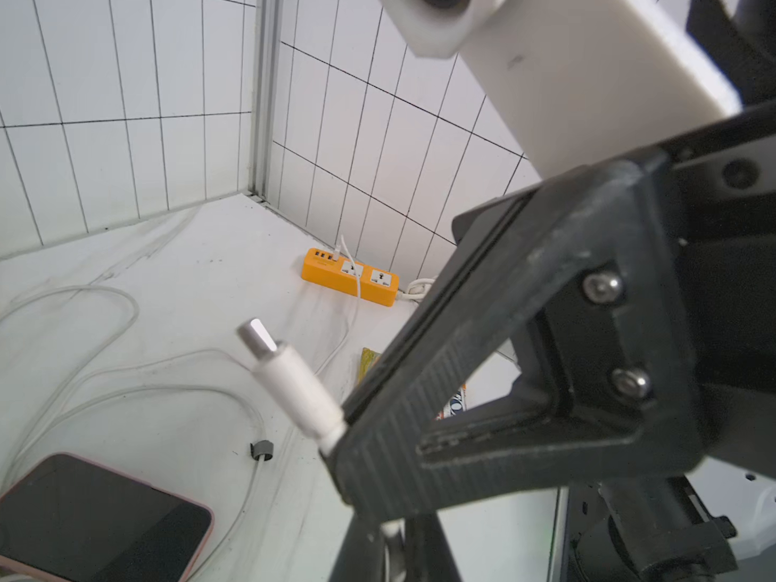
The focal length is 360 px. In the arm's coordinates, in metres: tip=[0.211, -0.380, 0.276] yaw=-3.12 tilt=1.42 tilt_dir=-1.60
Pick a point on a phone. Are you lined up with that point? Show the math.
Phone: pixel (81, 528)
Going straight down, the gripper lands at: (377, 497)
Gap right in the picture ~ -0.157 m
Gap up in the picture ~ 0.070 m, after correcting for the viewing angle (in raw pixels, the point is below the landing spot)
Picture right, in the arm's axes = (cos(yaw), sin(yaw)) = (cos(-3.12), sin(-3.12)) = (-1.000, -0.022)
Picture up, in the arm's axes = (-sin(yaw), cos(yaw)) = (0.022, -1.000)
Move = gap right * picture right + gap up * picture up = -0.157 * (-1.000, -0.022) + 0.070 * (0.022, -1.000) = (0.159, -0.067) m
Goal = tip + move = (0.211, -0.380) + (0.159, -0.067) = (0.370, -0.447) m
Distance to move = sqrt(0.159**2 + (-0.067)**2) = 0.173 m
Lined up (within 0.02 m)? 0.173 >= 0.02, so no
